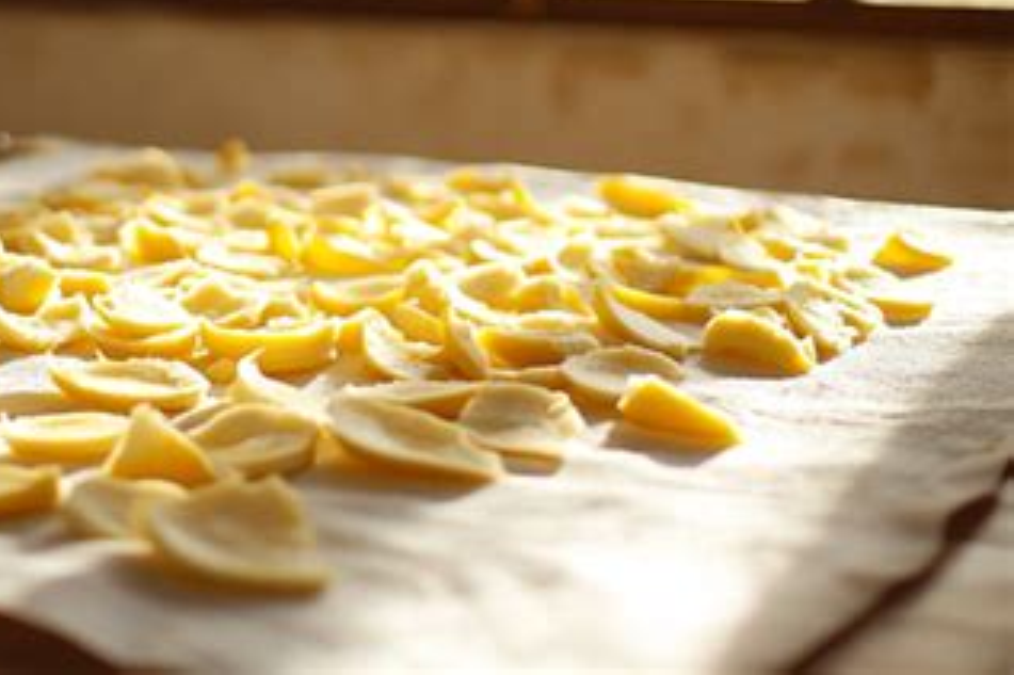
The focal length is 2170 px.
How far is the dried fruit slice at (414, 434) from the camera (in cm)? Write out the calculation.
Edge pixels: (325, 414), (501, 467)
Real size: about 4.4 cm
Apparent size = sqrt((501 - 325)^2 + (467 - 414)^2) = 184 px
Depth = focal length * real size / apparent size = 2170 * 4.4 / 184 = 51.9 cm
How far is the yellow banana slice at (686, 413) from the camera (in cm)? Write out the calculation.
Edge pixels: (626, 387), (732, 447)
Real size: about 3.0 cm
Apparent size = sqrt((732 - 626)^2 + (447 - 387)^2) = 122 px
Depth = focal length * real size / apparent size = 2170 * 3.0 / 122 = 53.4 cm
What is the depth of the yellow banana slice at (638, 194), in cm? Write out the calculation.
Edge pixels: (598, 189), (688, 208)
Real size: about 3.6 cm
Apparent size = sqrt((688 - 598)^2 + (208 - 189)^2) = 92 px
Depth = focal length * real size / apparent size = 2170 * 3.6 / 92 = 84.9 cm
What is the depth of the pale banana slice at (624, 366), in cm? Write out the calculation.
Edge pixels: (568, 388), (670, 357)
Real size: about 2.9 cm
Apparent size = sqrt((670 - 568)^2 + (388 - 357)^2) = 107 px
Depth = focal length * real size / apparent size = 2170 * 2.9 / 107 = 58.8 cm
